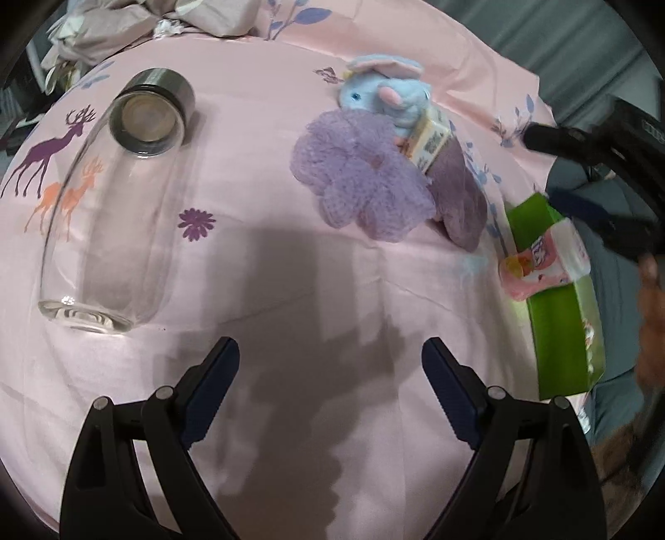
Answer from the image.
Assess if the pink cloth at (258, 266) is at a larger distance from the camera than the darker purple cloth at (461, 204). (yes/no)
no

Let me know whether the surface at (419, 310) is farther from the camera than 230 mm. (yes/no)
no

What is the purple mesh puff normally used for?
It is used to lather soap and scrub the body when washing.

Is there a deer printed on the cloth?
Yes, near the left edge.

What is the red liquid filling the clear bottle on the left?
There's no red liquid; the bottle looks empty.

